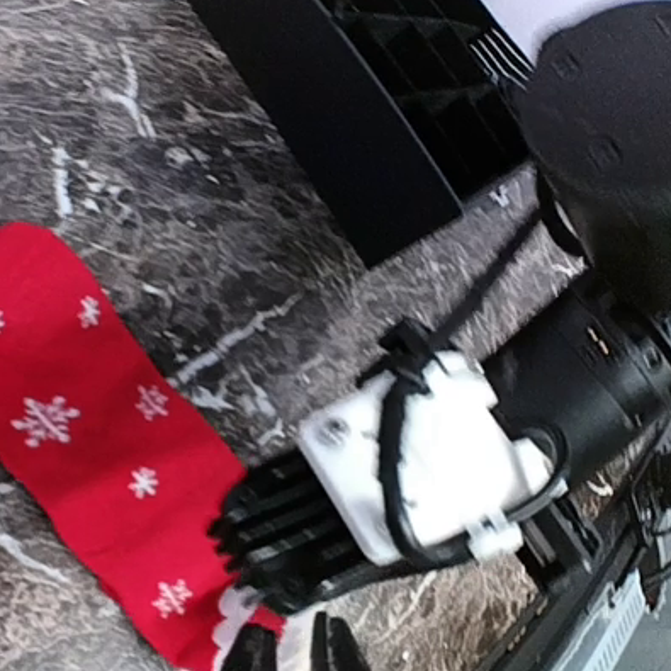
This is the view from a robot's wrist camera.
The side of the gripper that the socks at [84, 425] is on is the left.
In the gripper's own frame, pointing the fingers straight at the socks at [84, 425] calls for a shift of 8 cm left and 3 cm down.
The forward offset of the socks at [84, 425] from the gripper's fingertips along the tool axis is 12 cm.
